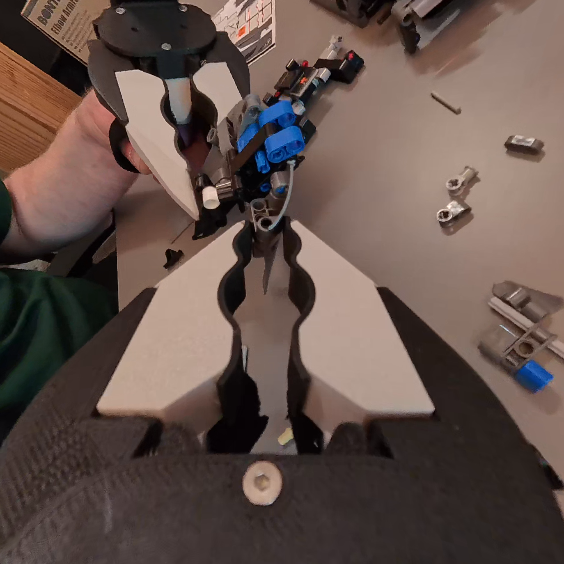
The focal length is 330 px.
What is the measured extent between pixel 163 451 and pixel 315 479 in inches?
1.04

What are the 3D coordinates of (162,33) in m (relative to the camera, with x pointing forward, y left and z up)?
(0.191, 0.075, 0.156)

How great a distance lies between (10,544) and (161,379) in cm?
3.0

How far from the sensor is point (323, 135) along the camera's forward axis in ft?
0.803

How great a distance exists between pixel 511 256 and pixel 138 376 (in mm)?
164

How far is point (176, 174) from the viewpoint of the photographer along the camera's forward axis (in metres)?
0.165

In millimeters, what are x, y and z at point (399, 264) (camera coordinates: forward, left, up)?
(186, -65, 10)

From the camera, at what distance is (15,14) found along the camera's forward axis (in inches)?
39.30

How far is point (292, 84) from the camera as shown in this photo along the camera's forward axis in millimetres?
245

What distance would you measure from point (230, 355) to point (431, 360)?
0.147ft

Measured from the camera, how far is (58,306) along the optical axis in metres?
0.319

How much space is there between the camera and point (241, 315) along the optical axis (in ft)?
0.795

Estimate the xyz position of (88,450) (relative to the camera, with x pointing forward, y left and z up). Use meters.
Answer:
(0.058, 0.033, -0.029)

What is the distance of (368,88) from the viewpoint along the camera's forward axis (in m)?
0.232

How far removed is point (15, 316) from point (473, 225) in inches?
14.13

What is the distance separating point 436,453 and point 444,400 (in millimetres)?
12

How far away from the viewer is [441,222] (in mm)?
172

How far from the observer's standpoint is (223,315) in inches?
3.35
